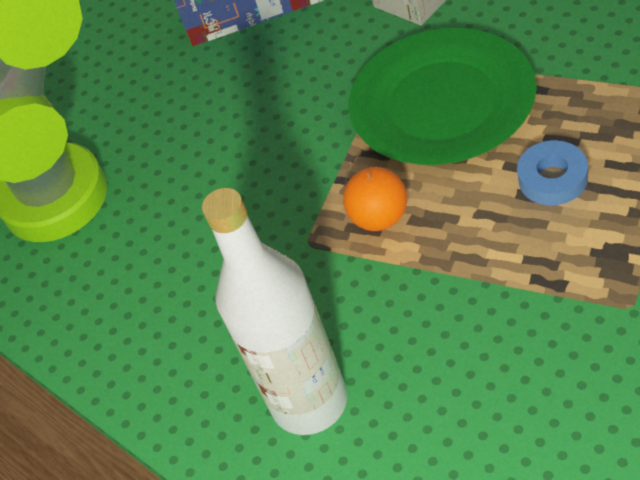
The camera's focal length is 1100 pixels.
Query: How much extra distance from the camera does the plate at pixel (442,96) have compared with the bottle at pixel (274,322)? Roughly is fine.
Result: 0.4 meters.
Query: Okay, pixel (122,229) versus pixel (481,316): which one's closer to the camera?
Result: Pixel (481,316).
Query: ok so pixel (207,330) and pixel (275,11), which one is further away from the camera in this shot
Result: Pixel (275,11).
